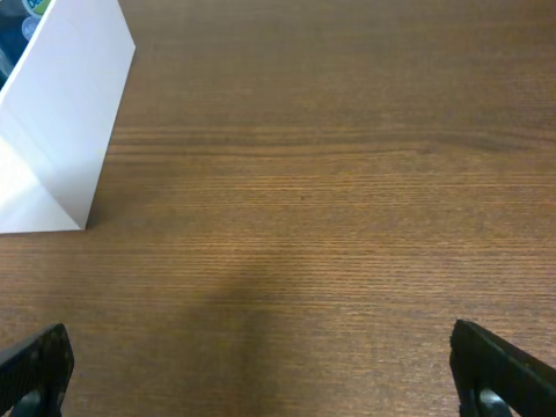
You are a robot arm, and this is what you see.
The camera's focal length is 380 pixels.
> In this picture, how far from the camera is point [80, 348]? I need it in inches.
Approximately 7.4 in.
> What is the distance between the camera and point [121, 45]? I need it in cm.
Around 29.0 cm.
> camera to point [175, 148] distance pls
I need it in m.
0.259 m.
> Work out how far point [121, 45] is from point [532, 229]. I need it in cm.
Just about 31.0 cm.
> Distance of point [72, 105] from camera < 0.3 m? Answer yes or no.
yes
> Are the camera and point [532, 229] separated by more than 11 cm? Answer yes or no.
yes
